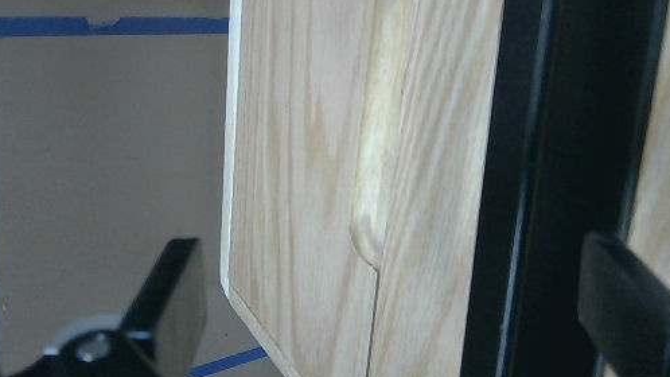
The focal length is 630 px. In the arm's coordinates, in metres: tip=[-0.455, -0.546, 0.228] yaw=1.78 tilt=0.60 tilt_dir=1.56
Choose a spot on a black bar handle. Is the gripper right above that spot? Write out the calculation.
Black bar handle: at (550, 119)
Where the gripper would land: (140, 60)
Error right in the image ≈ 0.026 m
Error up in the image ≈ 0.039 m (measured parallel to the ground, though from here the point appears below the landing spot)
Image right, in the arm's axes = (cos(yaw), sin(yaw)) = (cos(1.78), sin(1.78)) = (-0.208, 0.978)
Image up, in the arm's axes = (-sin(yaw), cos(yaw)) = (-0.978, -0.208)
Move = error right · image right + error up · image up = 0.026 · (-0.208, 0.978) + 0.039 · (-0.978, -0.208) = (-0.044, 0.017) m
Goal = tip + move = (-0.455, -0.546) + (-0.044, 0.017) = (-0.499, -0.529) m
Distance to move = √((-0.044)² + 0.017²) = 0.047 m
Lined up (within 0.02 m)? 0.047 ≥ 0.02, so no
